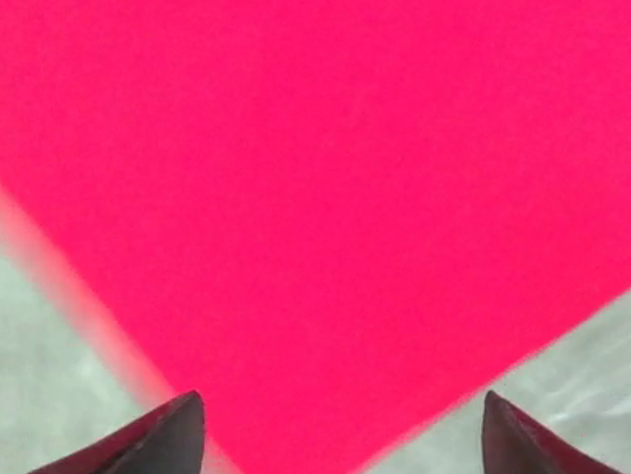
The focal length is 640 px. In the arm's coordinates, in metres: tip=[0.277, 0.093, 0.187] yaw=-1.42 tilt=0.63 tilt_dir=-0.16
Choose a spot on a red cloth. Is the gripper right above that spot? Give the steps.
Red cloth: at (340, 176)
Spot straight below the gripper: (278, 274)
Offset right in the picture: about 0.031 m
Offset up in the picture: about 0.046 m
Picture right, in the arm's axes = (cos(yaw), sin(yaw)) = (cos(-1.42), sin(-1.42)) = (0.150, -0.989)
Picture up, in the arm's axes = (-sin(yaw), cos(yaw)) = (0.989, 0.150)
Move = offset right * picture right + offset up * picture up = 0.031 * (0.150, -0.989) + 0.046 * (0.989, 0.150) = (0.050, -0.024) m
New position = tip + move = (0.277, 0.093) + (0.050, -0.024) = (0.327, 0.069) m
Length of the move = sqrt(0.050^2 + (-0.024)^2) = 0.055 m
Lined up (within 0.02 m)? 0.055 >= 0.02, so no
